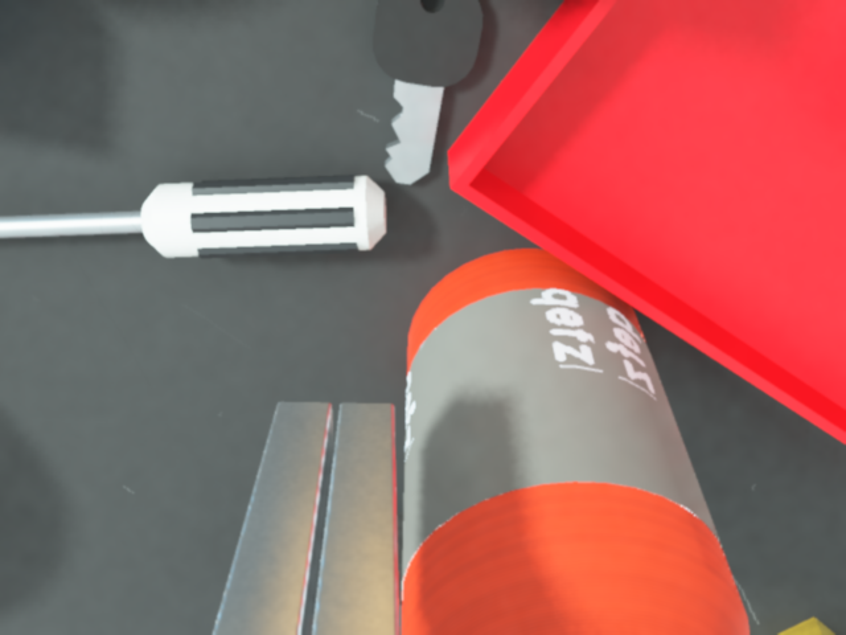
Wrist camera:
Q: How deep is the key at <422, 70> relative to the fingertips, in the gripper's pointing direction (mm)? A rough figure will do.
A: ~61 millimetres
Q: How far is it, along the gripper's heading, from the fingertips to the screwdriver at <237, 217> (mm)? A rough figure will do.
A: ~49 millimetres
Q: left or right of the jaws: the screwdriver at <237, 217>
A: left
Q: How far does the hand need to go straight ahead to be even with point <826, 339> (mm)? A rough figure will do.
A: ~60 millimetres
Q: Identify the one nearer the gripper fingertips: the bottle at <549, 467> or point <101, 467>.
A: the bottle at <549, 467>
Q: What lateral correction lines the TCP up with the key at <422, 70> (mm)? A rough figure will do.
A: 11 millimetres to the right
